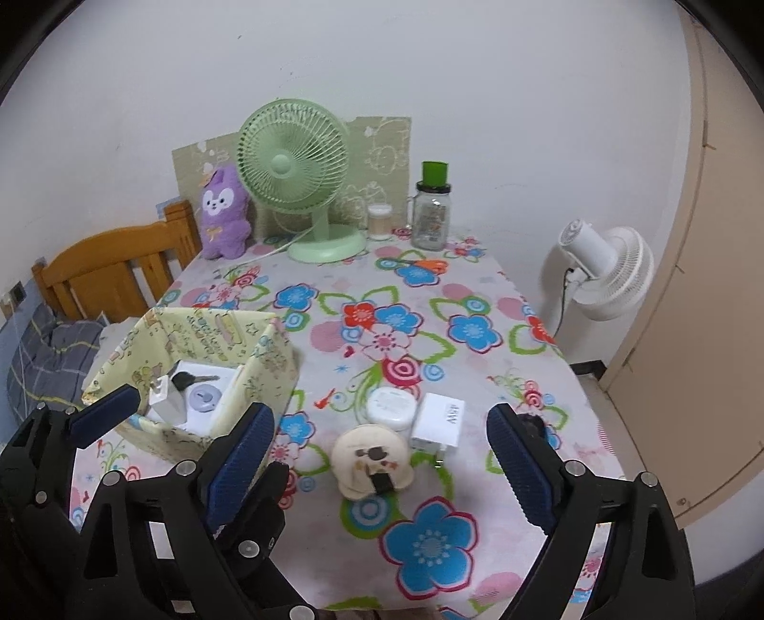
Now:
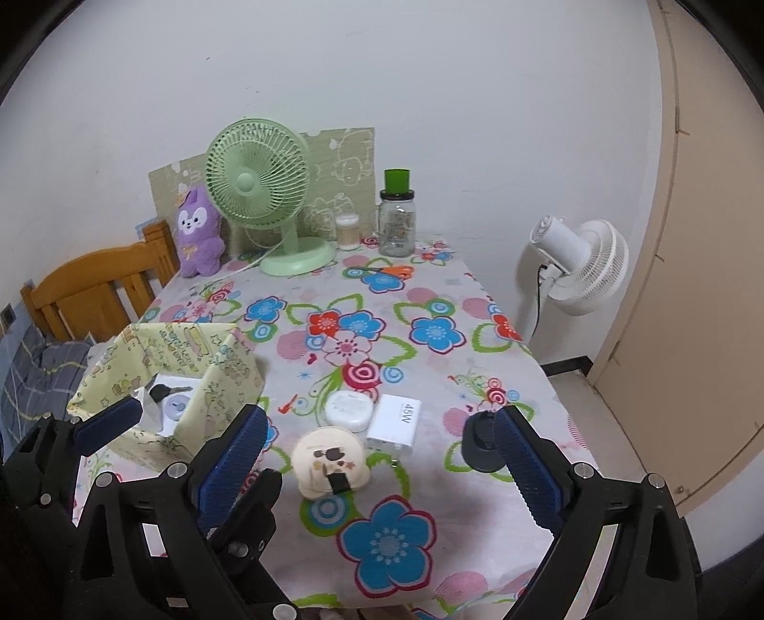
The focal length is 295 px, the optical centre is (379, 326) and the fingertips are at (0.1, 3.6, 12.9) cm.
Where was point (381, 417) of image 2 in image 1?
[426, 416]
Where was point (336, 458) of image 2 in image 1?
[379, 457]
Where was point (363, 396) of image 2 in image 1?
[406, 393]
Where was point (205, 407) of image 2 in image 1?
[245, 402]
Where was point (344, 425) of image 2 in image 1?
[385, 423]
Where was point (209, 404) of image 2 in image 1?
[249, 399]
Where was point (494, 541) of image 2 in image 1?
[531, 542]
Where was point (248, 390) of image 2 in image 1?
[284, 383]
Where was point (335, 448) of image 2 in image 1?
[377, 447]
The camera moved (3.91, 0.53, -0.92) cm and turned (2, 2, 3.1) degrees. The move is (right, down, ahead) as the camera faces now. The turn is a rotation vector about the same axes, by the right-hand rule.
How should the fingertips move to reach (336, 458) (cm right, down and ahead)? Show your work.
Same point in image 1: (379, 457)
Lens distortion: too large to triangulate
Depth by eye ≈ 26.1 cm
Right of the camera ≈ -4.1 cm
Down from the camera ≈ 12.6 cm
Offset = (right, down, depth) - fingertips = (-4.1, 12.6, 26.1) - (0.1, 3.6, 12.9) = (-4.2, 9.0, 13.2) cm
Would closing now pinch that exact spot? no
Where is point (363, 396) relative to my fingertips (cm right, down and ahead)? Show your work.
Same point in image 1: (406, 393)
Lens distortion: small
Corrected for the turn = (406, 393) rotated by (-2, -2, -3.1) degrees = (400, 402)
Disparity in x = 400 - 363 = 37 px
Pixels from centre = 400 - 379 = 21 px
Depth = (focal length · move right - pixels from centre · move ahead) / disparity = (295 · 3.91 - 21 · (-0.92)) / 37 = (1153.45 - (-19.32)) / 37 = 1172.77 / 37 = 31.7 cm
Right of the camera = (x - centre x) · depth / focal length = (363 - 379) · 31.7 / 295 = -1.7 cm
Down from the camera = (y - centre y) · depth / focal length = (396 - 326) · 31.7 / 295 = 7.5 cm
Offset = (right, down, depth) - fingertips = (-1.7, 7.5, 31.7) - (0.1, 3.6, 12.9) = (-1.8, 3.9, 18.8) cm
Would closing now pinch that exact spot? no
